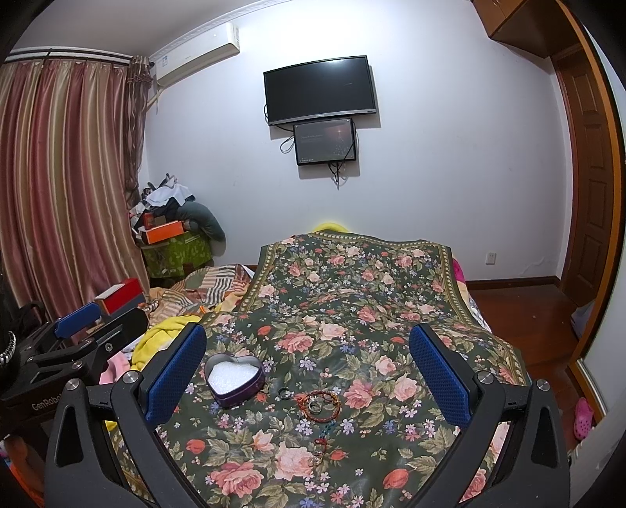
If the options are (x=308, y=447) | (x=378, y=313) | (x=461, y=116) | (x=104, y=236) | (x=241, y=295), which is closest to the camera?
(x=308, y=447)

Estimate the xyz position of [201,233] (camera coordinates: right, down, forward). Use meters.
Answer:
(-0.813, -0.199, 1.781)

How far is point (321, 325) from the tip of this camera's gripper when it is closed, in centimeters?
35.5

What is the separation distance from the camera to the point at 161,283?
172.7 centimetres

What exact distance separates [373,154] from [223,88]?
1265 millimetres

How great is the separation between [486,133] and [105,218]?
2817mm

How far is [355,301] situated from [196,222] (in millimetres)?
1466

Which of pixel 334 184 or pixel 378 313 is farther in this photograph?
pixel 334 184

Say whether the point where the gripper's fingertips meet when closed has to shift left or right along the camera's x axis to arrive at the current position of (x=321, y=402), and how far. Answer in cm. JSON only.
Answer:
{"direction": "right", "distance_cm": 2.4}

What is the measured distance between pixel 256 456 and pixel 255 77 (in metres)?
1.991

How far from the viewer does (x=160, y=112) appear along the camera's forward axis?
5.403 ft

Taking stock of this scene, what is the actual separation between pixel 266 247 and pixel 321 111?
39.89 inches

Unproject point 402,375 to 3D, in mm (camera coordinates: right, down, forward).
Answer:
(145, 174, 308)

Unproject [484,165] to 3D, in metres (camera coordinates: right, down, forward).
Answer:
(1.208, -0.628, 1.210)

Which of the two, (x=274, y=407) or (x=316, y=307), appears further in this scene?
(x=316, y=307)

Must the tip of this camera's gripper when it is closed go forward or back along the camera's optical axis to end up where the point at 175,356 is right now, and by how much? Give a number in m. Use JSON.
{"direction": "back", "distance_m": 0.050}

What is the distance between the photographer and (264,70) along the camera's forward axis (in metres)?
1.360

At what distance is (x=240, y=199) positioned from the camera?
5.738 ft

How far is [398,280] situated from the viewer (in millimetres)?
768

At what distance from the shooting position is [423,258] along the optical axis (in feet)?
2.689

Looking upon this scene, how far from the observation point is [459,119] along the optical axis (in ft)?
3.795

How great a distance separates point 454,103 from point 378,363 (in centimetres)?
166.5

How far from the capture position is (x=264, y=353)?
411 mm

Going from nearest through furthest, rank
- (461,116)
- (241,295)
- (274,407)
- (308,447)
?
(308,447), (274,407), (241,295), (461,116)

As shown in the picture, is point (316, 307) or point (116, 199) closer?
point (316, 307)

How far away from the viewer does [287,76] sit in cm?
128.8

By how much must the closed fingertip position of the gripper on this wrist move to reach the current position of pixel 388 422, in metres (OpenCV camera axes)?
(0.102, 0.167, 0.107)
